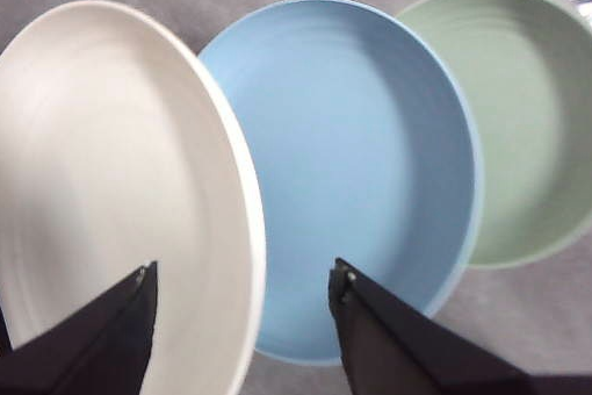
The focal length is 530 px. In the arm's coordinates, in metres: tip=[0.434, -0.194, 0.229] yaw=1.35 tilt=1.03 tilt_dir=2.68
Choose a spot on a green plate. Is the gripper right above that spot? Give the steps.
Green plate: pixel (527, 59)
Spot straight below the gripper: (168, 365)
Error right in the image ≈ 0.230 m
Error up in the image ≈ 0.222 m
Image right, in the arm's axes = (cos(yaw), sin(yaw)) = (cos(1.35), sin(1.35)) = (0.219, 0.976)
Image up, in the arm's axes = (-sin(yaw), cos(yaw)) = (-0.976, 0.219)
Move = error right × image right + error up × image up = 0.230 × (0.219, 0.976) + 0.222 × (-0.976, 0.219) = (-0.166, 0.273) m
New position = tip + move = (0.434, -0.194) + (-0.166, 0.273) = (0.268, 0.079) m
Length of the move = √((-0.166)² + 0.273²) = 0.320 m
Lined up (within 0.02 m)? 0.320 ≥ 0.02, so no
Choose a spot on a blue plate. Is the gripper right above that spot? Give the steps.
Blue plate: pixel (354, 117)
Spot straight below the gripper: (168, 365)
Error right in the image ≈ 0.096 m
Error up in the image ≈ 0.146 m
Image right, in the arm's axes = (cos(yaw), sin(yaw)) = (cos(1.35), sin(1.35)) = (0.219, 0.976)
Image up, in the arm's axes = (-sin(yaw), cos(yaw)) = (-0.976, 0.219)
Move = error right × image right + error up × image up = 0.096 × (0.219, 0.976) + 0.146 × (-0.976, 0.219) = (-0.121, 0.126) m
New position = tip + move = (0.434, -0.194) + (-0.121, 0.126) = (0.313, -0.068) m
Length of the move = √((-0.121)² + 0.126²) = 0.175 m
Lined up (within 0.02 m)? 0.175 ≥ 0.02, so no
